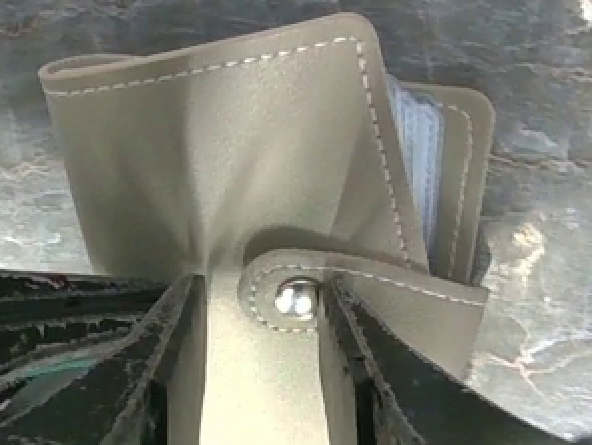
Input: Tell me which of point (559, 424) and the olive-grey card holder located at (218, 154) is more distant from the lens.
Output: point (559, 424)
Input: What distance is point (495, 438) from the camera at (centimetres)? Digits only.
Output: 7.7
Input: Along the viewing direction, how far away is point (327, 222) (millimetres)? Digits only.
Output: 143
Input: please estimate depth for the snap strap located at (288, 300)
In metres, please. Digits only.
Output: 0.150
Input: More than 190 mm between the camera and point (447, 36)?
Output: No
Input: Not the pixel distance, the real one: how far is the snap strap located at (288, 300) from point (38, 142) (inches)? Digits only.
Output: 2.7
